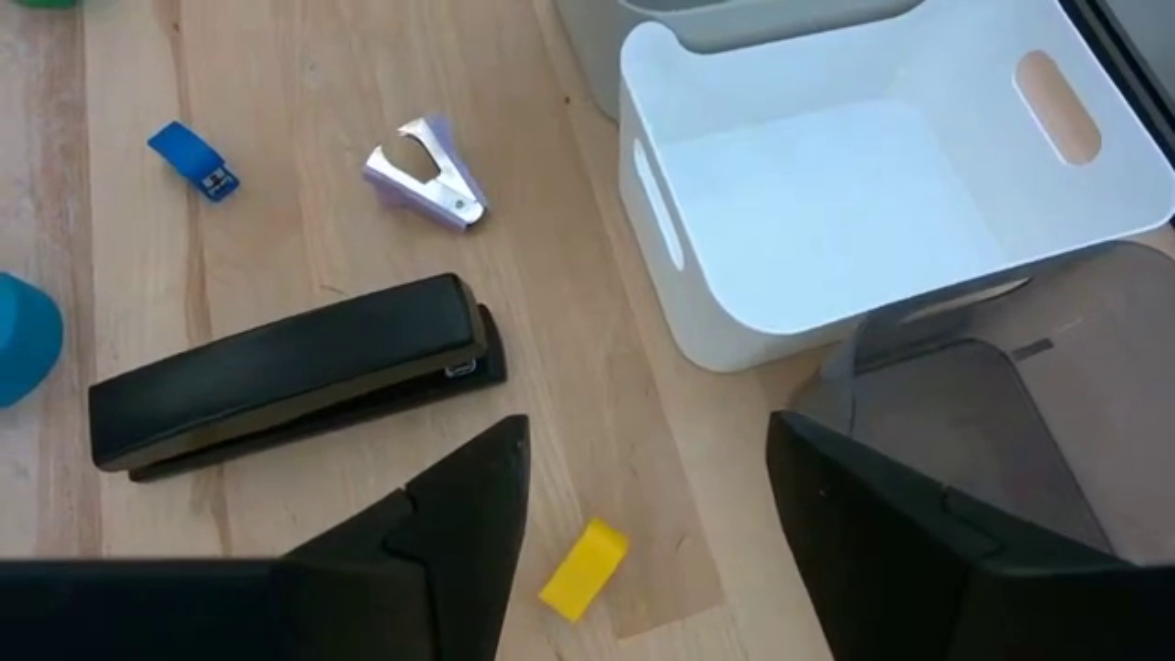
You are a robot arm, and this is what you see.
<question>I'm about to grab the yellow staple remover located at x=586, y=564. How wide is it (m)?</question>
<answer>0.02</answer>
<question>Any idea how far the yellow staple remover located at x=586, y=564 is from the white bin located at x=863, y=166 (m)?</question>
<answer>0.25</answer>
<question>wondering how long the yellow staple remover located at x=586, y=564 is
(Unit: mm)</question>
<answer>38</answer>
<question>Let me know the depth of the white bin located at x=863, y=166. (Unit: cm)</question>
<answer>31</answer>
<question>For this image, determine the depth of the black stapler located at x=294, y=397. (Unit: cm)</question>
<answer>21</answer>
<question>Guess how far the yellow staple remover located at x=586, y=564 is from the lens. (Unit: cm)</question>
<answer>22</answer>
